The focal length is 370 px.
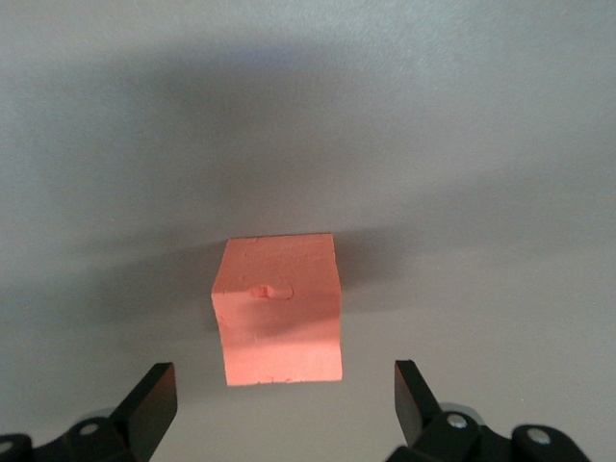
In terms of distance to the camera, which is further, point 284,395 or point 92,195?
point 284,395

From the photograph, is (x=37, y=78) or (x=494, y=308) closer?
(x=37, y=78)

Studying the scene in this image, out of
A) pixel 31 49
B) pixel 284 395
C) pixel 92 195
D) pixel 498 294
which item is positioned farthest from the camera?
pixel 284 395

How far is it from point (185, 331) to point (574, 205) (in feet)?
0.866

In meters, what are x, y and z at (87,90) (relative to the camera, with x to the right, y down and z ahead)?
(-0.116, -0.073, 0.191)

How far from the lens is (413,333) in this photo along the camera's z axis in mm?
264

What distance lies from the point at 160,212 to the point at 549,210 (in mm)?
233

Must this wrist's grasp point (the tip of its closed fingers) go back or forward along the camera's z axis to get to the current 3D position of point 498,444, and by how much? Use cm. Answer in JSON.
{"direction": "back", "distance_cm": 6.3}

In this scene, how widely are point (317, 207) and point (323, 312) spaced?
6.5 cm

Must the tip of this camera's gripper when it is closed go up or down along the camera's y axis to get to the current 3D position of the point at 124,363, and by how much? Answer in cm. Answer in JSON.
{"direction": "down", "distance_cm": 3.8}

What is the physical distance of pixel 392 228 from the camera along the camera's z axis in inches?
8.96

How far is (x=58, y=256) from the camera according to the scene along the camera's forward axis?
0.234 meters

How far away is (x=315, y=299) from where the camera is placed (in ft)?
0.599

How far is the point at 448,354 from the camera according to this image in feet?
0.896

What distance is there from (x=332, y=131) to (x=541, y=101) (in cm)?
11.1

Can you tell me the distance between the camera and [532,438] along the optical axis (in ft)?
0.310

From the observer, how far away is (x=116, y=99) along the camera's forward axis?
193 mm

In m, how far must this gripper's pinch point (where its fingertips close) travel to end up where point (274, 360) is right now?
0.037

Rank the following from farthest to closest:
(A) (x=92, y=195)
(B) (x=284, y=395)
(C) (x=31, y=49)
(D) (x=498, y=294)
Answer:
(B) (x=284, y=395) > (D) (x=498, y=294) > (A) (x=92, y=195) > (C) (x=31, y=49)

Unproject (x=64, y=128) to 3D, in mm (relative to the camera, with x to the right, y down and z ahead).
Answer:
(-133, -56, 199)

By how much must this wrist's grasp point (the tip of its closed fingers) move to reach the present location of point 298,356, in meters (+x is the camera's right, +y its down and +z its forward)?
(0.005, 0.006, 0.034)

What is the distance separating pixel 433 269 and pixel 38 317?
0.270 m

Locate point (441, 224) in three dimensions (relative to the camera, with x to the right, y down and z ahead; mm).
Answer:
(80, -5, 227)

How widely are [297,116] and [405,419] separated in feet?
0.491

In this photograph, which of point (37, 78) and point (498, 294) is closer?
point (37, 78)

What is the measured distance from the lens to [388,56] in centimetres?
18.5

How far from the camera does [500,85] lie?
19.1 cm
